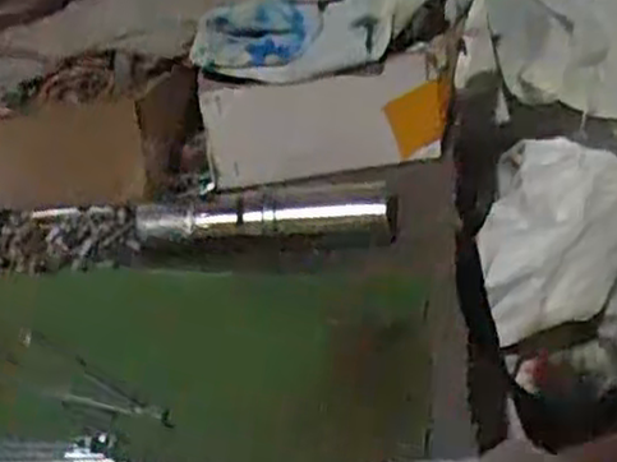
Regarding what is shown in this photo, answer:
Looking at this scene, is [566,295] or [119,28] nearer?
[119,28]

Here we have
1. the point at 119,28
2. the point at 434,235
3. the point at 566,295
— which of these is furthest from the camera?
the point at 566,295

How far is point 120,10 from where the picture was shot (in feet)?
1.629

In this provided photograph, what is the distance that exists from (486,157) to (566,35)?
0.218 meters

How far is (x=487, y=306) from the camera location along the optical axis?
61.5 cm

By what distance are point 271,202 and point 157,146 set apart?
69 millimetres

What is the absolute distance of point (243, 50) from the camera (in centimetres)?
44.6

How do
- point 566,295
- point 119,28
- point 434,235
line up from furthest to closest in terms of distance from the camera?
1. point 566,295
2. point 119,28
3. point 434,235

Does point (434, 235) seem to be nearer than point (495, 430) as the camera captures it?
Yes

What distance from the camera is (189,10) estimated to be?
49.6cm

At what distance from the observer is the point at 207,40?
448 millimetres

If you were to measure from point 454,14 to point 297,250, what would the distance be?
0.461 feet

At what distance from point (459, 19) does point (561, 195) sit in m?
0.240

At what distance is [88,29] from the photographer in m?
0.488

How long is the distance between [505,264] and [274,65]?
0.266 metres

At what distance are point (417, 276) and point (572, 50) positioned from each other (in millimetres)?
278

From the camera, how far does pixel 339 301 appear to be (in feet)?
1.416

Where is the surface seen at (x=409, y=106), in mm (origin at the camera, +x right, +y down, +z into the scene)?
(50, -62, 461)

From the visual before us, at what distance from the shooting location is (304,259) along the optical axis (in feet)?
1.434

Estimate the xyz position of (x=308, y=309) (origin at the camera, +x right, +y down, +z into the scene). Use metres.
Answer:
(0.000, 0.036, 0.432)

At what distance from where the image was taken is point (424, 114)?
18.47 inches

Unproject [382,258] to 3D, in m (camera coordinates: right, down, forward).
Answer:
(0.034, 0.013, 0.434)
